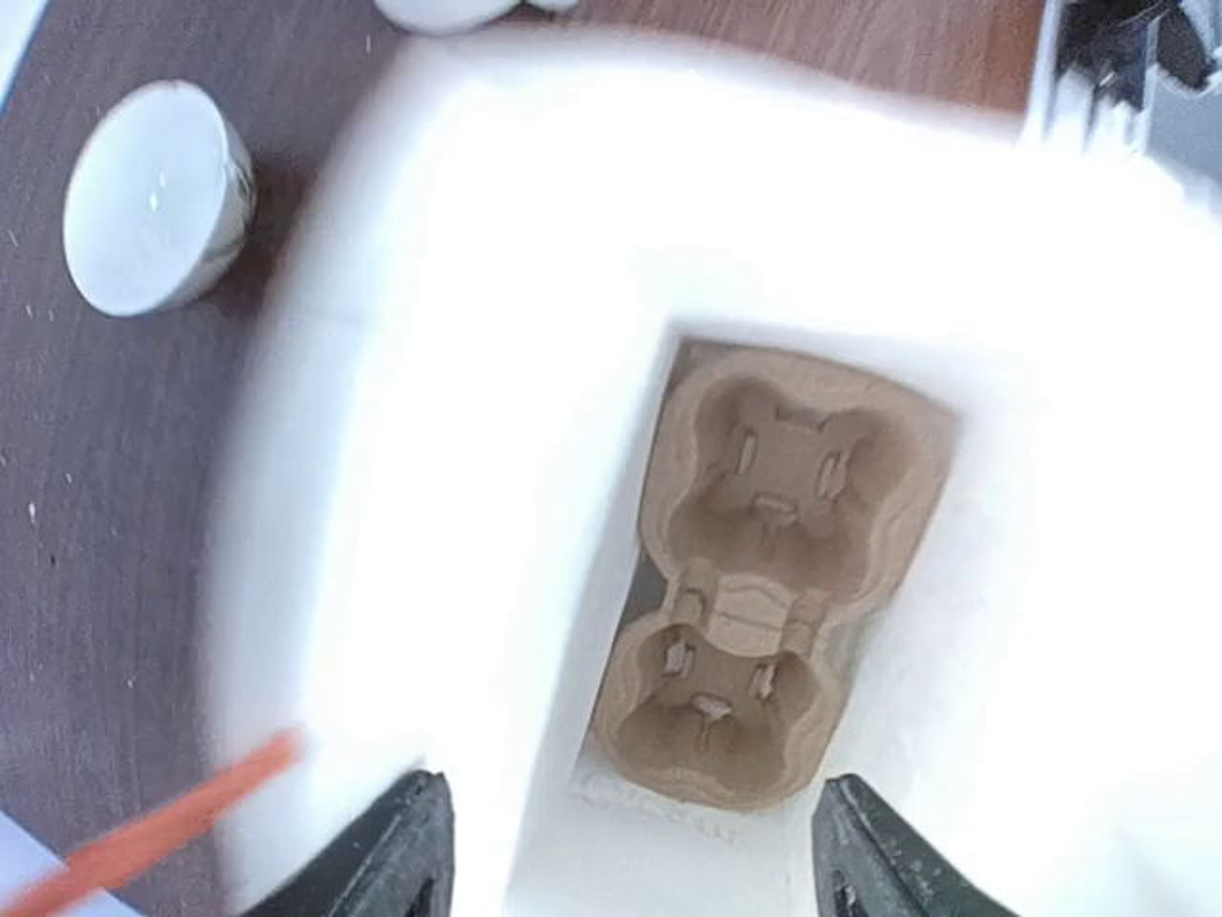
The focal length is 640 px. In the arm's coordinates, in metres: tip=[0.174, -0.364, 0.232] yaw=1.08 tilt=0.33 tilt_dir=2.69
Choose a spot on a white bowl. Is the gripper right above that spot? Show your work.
White bowl: at (159, 205)
Spot straight below the gripper: (641, 540)
Offset right in the picture: about -0.269 m
Offset up in the picture: about 0.186 m
Picture right, in the arm's axes = (cos(yaw), sin(yaw)) = (cos(1.08), sin(1.08)) = (0.471, 0.882)
Picture up, in the arm's axes = (-sin(yaw), cos(yaw)) = (-0.882, 0.471)
Move = offset right * picture right + offset up * picture up = -0.269 * (0.471, 0.882) + 0.186 * (-0.882, 0.471) = (-0.291, -0.150) m
New position = tip + move = (0.174, -0.364) + (-0.291, -0.150) = (-0.117, -0.514) m
Length of the move = sqrt((-0.291)^2 + (-0.150)^2) = 0.327 m
Lined up (within 0.02 m)? 0.327 >= 0.02, so no
